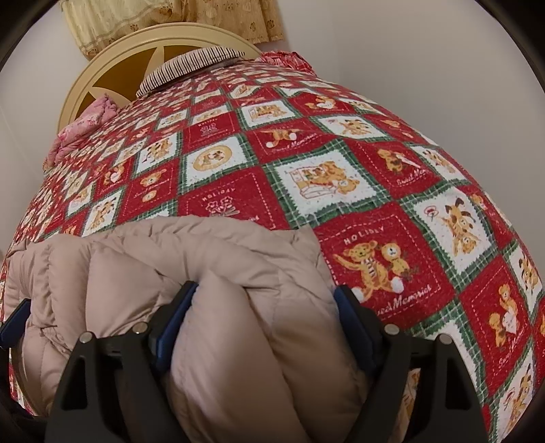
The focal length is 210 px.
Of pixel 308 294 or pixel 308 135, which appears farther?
pixel 308 135

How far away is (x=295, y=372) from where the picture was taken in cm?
7.7

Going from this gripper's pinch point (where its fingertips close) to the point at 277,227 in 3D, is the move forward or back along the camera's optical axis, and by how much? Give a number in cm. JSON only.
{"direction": "forward", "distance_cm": 2.7}

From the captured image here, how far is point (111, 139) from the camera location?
1.528 feet

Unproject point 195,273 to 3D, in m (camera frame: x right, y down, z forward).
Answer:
(-0.044, 0.026, 0.121)

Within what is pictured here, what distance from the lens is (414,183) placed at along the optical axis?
155 mm

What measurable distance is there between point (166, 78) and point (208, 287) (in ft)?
4.03

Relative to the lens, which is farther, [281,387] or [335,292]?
[335,292]

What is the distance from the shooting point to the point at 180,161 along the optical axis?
0.833 ft

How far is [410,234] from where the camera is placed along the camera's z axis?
0.419ft

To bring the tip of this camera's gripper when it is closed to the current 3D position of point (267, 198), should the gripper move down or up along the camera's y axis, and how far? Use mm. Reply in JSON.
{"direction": "up", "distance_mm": 65}

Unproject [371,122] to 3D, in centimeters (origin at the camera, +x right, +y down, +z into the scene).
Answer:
(15.4, -16.0, 24.6)

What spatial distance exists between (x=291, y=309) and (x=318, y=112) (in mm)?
286

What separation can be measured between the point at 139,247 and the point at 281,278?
4.10 inches

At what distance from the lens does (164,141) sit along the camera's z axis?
30.3cm

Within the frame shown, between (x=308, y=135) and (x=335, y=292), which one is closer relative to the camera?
(x=335, y=292)

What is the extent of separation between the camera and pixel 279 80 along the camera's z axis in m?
0.44

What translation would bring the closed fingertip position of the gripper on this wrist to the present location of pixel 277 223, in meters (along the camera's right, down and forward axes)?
(0.007, -0.043, 0.029)

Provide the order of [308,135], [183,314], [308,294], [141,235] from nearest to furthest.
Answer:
[183,314] → [308,294] → [141,235] → [308,135]

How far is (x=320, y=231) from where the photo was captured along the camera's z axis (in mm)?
146

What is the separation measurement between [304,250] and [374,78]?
5.050 feet

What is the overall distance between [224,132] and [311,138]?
0.13 metres

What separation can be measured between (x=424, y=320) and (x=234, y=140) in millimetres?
272

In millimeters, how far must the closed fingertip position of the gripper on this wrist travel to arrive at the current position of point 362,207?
96

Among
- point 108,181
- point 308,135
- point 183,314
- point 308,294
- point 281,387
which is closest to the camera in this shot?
point 281,387

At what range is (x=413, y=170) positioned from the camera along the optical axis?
0.525 ft

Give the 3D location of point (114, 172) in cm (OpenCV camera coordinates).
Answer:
(-27.6, -10.8, 29.3)
